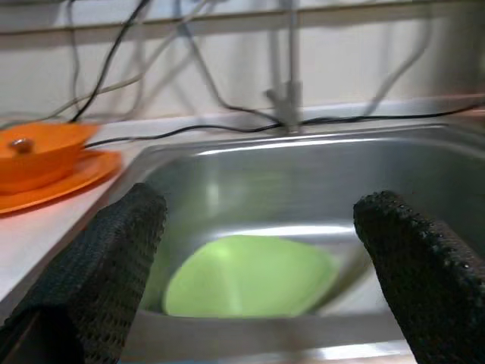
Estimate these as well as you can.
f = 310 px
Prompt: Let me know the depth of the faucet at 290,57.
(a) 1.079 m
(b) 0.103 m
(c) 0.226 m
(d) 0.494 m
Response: d

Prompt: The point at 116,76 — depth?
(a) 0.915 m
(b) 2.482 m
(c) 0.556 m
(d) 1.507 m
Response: c

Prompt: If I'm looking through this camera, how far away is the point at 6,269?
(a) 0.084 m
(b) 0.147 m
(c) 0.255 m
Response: c

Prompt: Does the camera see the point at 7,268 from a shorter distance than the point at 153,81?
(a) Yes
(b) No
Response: a

